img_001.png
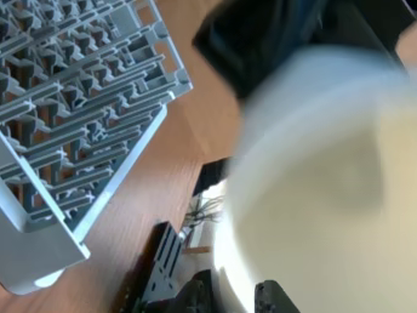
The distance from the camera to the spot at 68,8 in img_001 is five hundred eighty-eight millimetres.
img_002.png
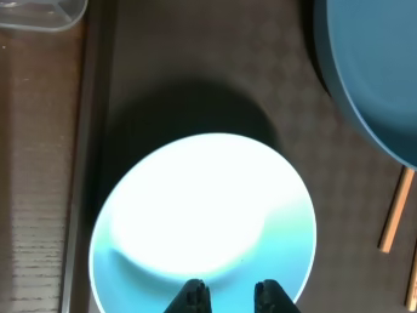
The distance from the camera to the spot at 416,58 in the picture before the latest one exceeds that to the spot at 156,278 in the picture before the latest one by one hundred ninety-nine millimetres.
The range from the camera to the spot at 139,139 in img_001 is five hundred ninety-eight millimetres.
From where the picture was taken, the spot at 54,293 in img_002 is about two hundred twenty-three millimetres away.
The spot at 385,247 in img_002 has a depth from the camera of two hundred ninety-four millimetres.
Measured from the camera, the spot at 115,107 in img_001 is six hundred thirty-four millimetres away.
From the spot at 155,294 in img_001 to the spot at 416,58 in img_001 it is seven hundred four millimetres.
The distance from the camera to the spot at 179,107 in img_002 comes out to two hundred thirty-three millimetres.
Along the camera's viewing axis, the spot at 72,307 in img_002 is two hundred twenty-four millimetres out.
